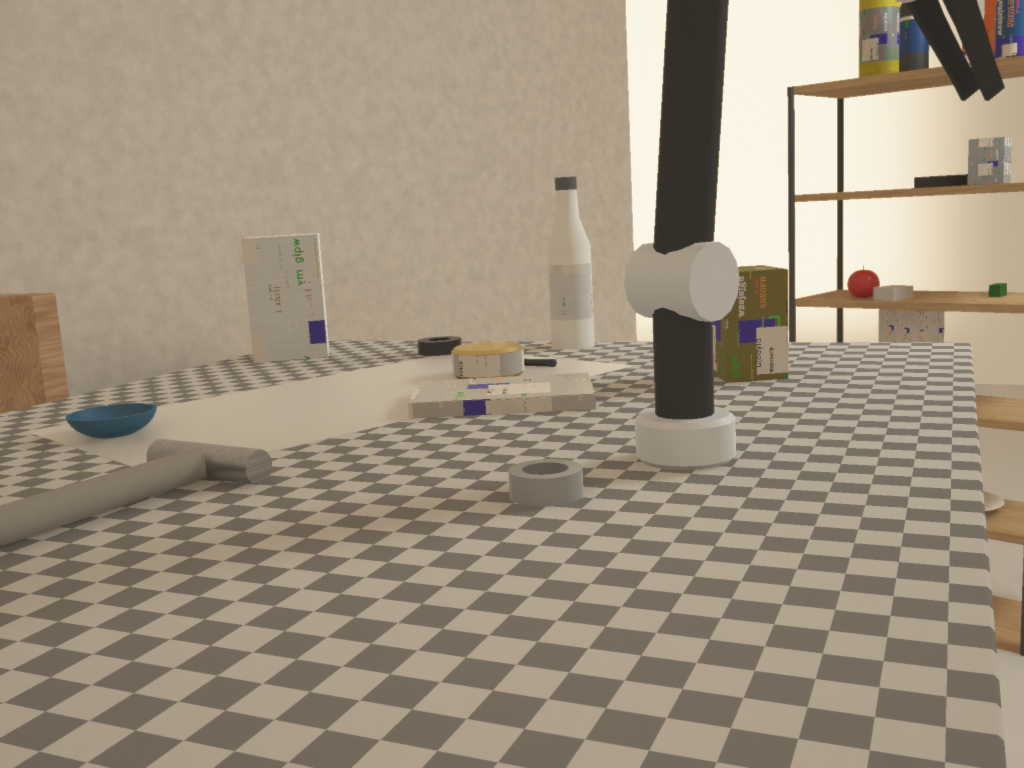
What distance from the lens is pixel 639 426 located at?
0.74m

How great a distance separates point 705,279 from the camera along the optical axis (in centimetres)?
70.6

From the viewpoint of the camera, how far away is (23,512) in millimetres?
637

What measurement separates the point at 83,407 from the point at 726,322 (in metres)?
0.71

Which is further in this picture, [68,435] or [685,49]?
[68,435]

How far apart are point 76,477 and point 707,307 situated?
0.52 m

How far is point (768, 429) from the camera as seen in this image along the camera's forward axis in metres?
0.84

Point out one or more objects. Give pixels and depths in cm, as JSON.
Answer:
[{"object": "box", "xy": [285, 297], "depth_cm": 139.3}, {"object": "bottle", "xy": [569, 273], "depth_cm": 134.7}]

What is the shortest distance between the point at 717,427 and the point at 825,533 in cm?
15.9

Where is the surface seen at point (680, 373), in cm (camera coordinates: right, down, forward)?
(12.2, -0.8, 72.7)

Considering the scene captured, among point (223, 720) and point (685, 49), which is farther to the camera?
point (685, 49)

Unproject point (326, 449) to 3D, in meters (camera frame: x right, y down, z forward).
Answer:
(-0.158, 0.056, 0.855)

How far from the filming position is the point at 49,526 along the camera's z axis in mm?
654

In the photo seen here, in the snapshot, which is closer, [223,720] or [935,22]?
[223,720]

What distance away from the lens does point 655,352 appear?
2.430 feet

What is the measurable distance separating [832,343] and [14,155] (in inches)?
131.87

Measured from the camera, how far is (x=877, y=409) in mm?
892

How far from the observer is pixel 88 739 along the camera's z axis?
1.277 ft
